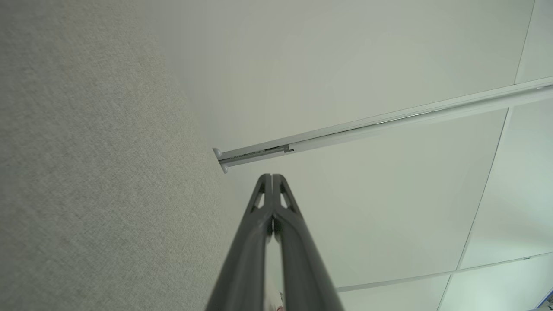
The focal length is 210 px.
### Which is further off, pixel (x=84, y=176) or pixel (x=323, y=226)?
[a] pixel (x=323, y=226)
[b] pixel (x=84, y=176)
a

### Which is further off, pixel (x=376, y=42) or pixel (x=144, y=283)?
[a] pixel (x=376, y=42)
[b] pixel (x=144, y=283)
a

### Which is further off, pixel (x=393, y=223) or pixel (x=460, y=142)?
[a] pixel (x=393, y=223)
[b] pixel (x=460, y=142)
a

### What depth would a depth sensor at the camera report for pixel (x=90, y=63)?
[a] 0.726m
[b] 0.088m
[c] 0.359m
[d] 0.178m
d

